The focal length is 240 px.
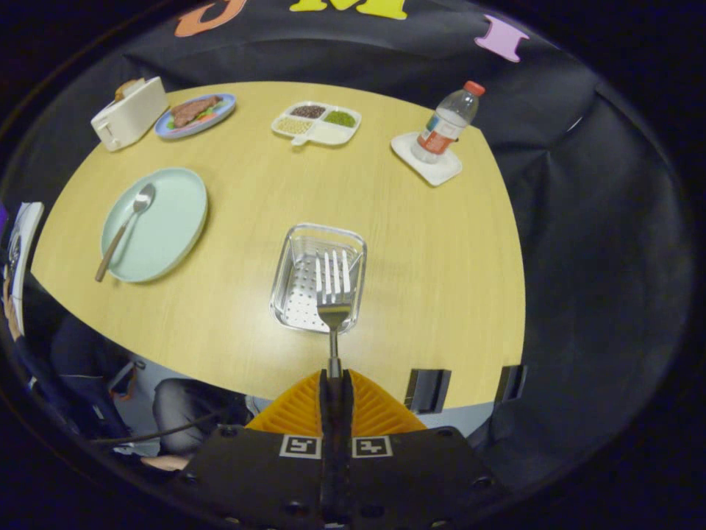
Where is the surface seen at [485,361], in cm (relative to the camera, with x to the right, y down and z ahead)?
(21.3, 17.5, 30.4)

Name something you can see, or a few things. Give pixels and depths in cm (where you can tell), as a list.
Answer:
- pale green round plate [170, 228]: 27.3 cm
- white divided dish [317, 123]: 39.0 cm
- white square coaster [434, 171]: 39.9 cm
- light wooden table [251, 191]: 32.8 cm
- white toaster [130, 113]
- clear plastic bottle [446, 124]

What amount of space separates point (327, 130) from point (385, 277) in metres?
0.338

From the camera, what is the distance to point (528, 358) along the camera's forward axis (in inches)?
23.04

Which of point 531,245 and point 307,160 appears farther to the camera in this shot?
point 531,245

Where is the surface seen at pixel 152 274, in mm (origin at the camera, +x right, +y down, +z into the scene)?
(-265, 13, 230)

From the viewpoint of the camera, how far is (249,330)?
26.0 cm

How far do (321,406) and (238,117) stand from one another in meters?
0.598

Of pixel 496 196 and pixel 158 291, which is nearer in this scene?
pixel 158 291

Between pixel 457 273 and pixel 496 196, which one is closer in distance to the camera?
pixel 457 273

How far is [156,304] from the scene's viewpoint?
0.775ft

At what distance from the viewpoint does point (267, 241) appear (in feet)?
1.005

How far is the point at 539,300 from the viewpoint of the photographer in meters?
0.637

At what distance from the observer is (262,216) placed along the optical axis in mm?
317

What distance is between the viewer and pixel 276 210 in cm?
32.6

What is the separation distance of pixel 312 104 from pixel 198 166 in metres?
0.305

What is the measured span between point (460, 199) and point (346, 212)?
22.5 centimetres

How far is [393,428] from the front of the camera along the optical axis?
72 mm
